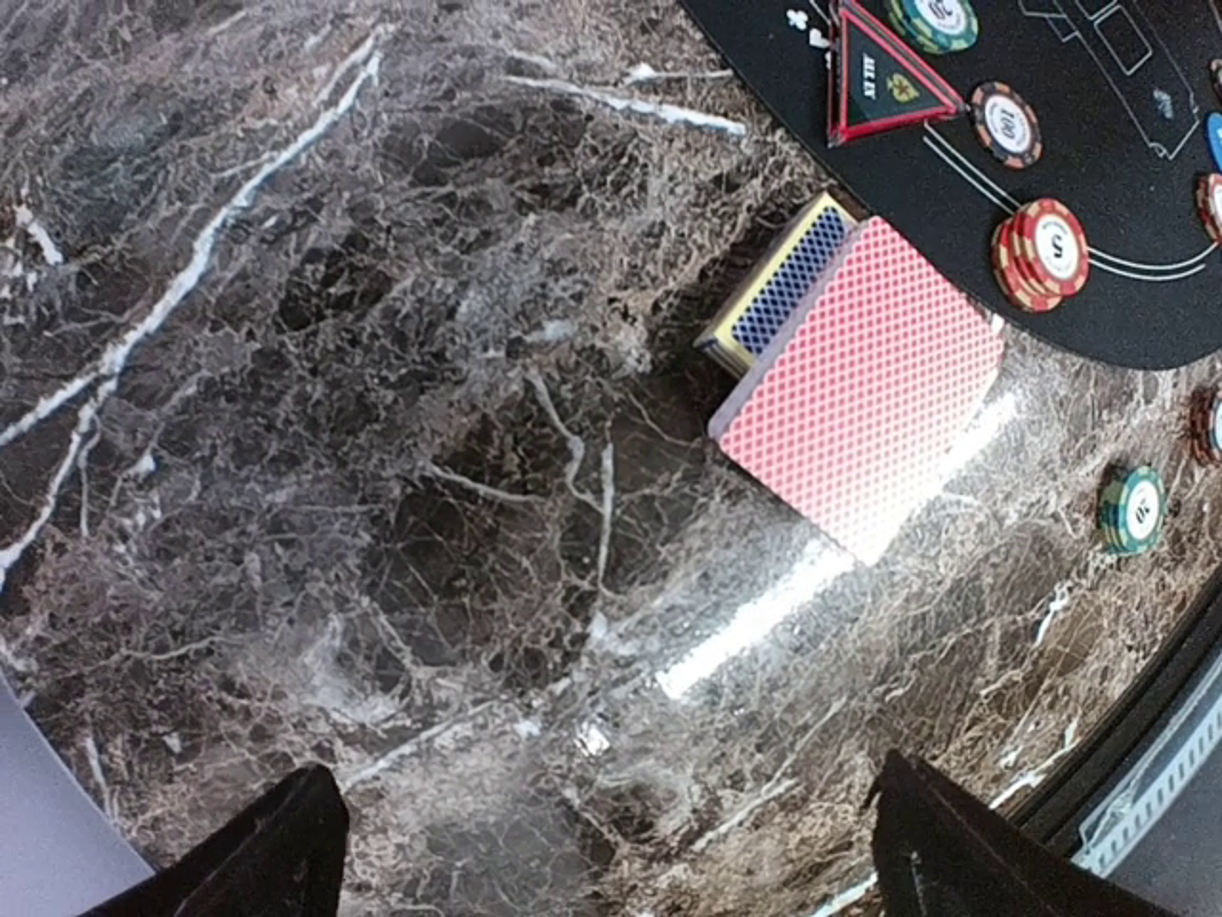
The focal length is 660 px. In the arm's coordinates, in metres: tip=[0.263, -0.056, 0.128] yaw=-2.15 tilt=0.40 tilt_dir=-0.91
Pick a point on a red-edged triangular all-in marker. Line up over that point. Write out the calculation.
Red-edged triangular all-in marker: at (884, 86)
Spot straight below the gripper: (557, 612)
Gap right in the image ≈ 0.125 m
Gap up in the image ≈ 0.189 m
Image right, in the arm's axes = (cos(yaw), sin(yaw)) = (cos(-2.15), sin(-2.15)) = (-0.547, -0.837)
Image up, in the arm's axes = (-sin(yaw), cos(yaw)) = (0.837, -0.547)
Move = gap right × image right + gap up × image up = 0.125 × (-0.547, -0.837) + 0.189 × (0.837, -0.547) = (0.090, -0.208) m
New position = tip + move = (0.263, -0.056) + (0.090, -0.208) = (0.353, -0.264) m
Length of the move = √(0.090² + (-0.208)²) = 0.227 m
Lined up to begin with (within 0.02 m)? 0.227 ≥ 0.02, so no
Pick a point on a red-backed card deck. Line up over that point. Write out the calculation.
Red-backed card deck: at (846, 419)
Spot straight below the gripper: (557, 612)
Gap right in the image ≈ 0.082 m
Gap up in the image ≈ 0.062 m
Image right, in the arm's axes = (cos(yaw), sin(yaw)) = (cos(-2.15), sin(-2.15)) = (-0.547, -0.837)
Image up, in the arm's axes = (-sin(yaw), cos(yaw)) = (0.837, -0.547)
Move = gap right × image right + gap up × image up = 0.082 × (-0.547, -0.837) + 0.062 × (0.837, -0.547) = (0.007, -0.103) m
New position = tip + move = (0.263, -0.056) + (0.007, -0.103) = (0.270, -0.159) m
Length of the move = √(0.007² + (-0.103)²) = 0.103 m
Lined up to begin with (within 0.02 m)? 0.103 ≥ 0.02, so no
